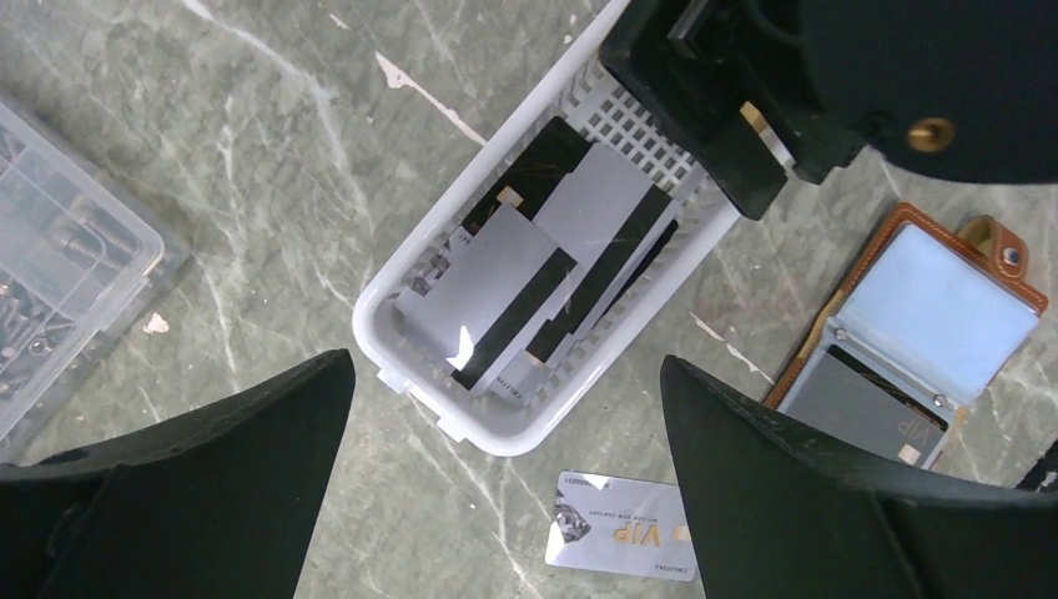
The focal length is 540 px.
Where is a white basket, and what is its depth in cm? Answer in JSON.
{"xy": [589, 92], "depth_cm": 27.9}
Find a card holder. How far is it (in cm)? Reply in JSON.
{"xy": [931, 312], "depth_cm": 28.8}
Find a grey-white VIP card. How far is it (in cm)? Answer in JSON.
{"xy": [619, 524], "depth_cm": 29.8}
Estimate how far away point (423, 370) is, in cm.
25.7
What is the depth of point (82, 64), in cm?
26.6
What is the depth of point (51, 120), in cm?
26.7
